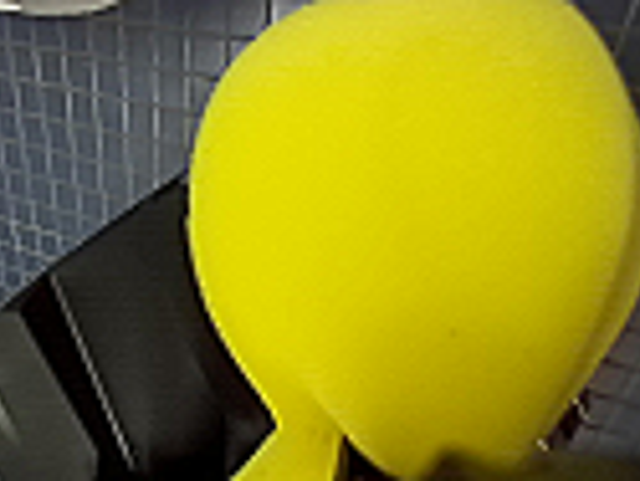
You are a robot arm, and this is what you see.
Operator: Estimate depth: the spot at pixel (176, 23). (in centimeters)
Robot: 56.8
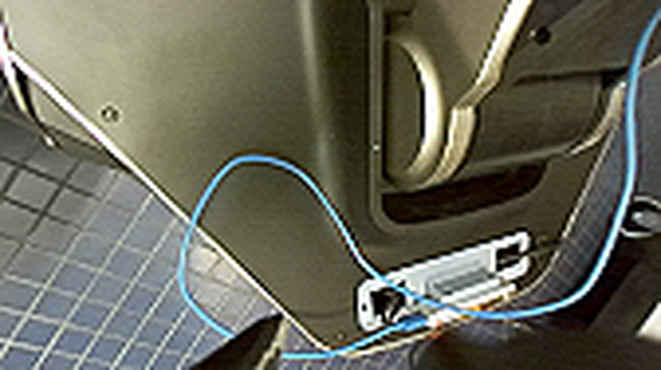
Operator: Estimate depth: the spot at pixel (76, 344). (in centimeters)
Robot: 57.1
